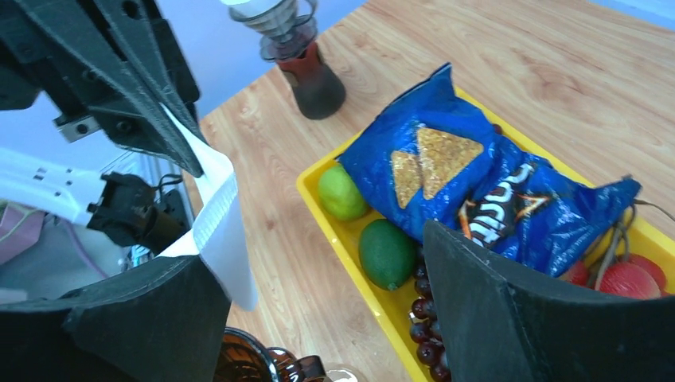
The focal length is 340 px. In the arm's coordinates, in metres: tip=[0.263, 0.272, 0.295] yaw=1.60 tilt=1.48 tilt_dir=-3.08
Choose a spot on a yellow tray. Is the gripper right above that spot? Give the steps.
Yellow tray: pixel (653, 244)
Going straight down, the gripper lands at: (408, 335)
Offset right in the image ≈ 0.217 m
Offset up in the image ≈ 0.053 m
Image right, in the arm's axes = (cos(yaw), sin(yaw)) = (cos(1.60), sin(1.60)) = (-0.029, 1.000)
Image up, in the arm's axes = (-sin(yaw), cos(yaw)) = (-1.000, -0.029)
Move = offset right * image right + offset up * image up = 0.217 * (-0.029, 1.000) + 0.053 * (-1.000, -0.029) = (-0.059, 0.215) m
New position = tip + move = (0.263, 0.272) + (-0.059, 0.215) = (0.204, 0.487) m
Distance to move = sqrt((-0.059)^2 + 0.215^2) = 0.223 m
Lined up (within 0.02 m)? 0.223 >= 0.02, so no
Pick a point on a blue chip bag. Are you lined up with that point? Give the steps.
Blue chip bag: pixel (435, 169)
Going straight down, the gripper lands at: (408, 335)
Offset right in the image ≈ 0.054 m
Offset up in the image ≈ 0.131 m
Image right, in the arm's axes = (cos(yaw), sin(yaw)) = (cos(1.60), sin(1.60)) = (-0.029, 1.000)
Image up, in the arm's axes = (-sin(yaw), cos(yaw)) = (-1.000, -0.029)
Move = offset right * image right + offset up * image up = 0.054 * (-0.029, 1.000) + 0.131 * (-1.000, -0.029) = (-0.133, 0.050) m
New position = tip + move = (0.263, 0.272) + (-0.133, 0.050) = (0.130, 0.322) m
Distance to move = sqrt((-0.133)^2 + 0.050^2) = 0.142 m
Lined up (within 0.02 m)? 0.142 >= 0.02, so no
